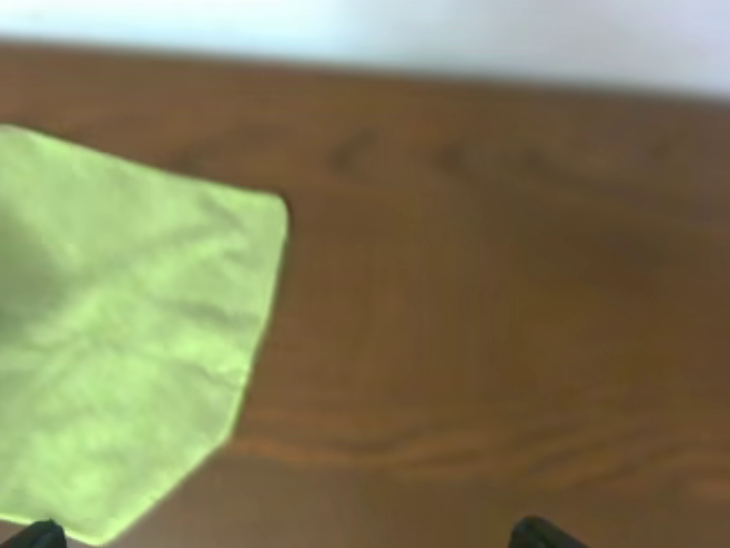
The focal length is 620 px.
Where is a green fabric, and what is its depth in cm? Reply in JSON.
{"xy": [50, 354], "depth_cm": 48.2}
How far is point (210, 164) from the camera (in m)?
0.522
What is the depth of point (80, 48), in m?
0.545
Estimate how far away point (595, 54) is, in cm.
51.4
